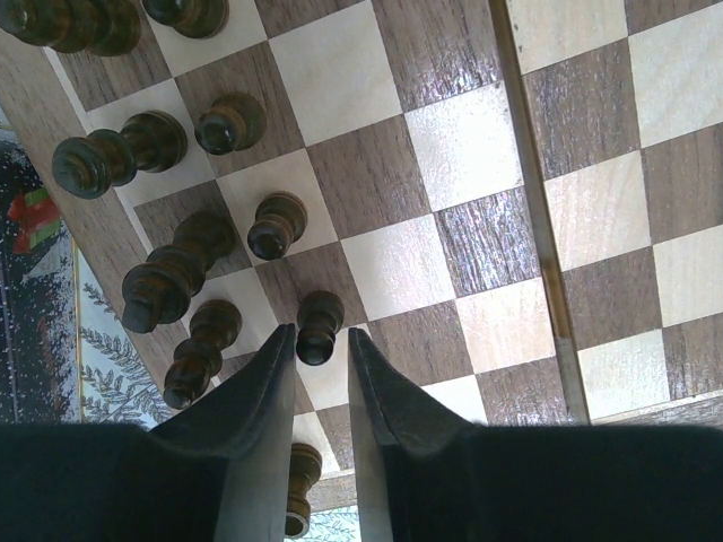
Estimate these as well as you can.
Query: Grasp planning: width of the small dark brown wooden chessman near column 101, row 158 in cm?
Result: 1.2 cm.
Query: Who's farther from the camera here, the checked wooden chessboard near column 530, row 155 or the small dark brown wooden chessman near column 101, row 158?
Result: The checked wooden chessboard.
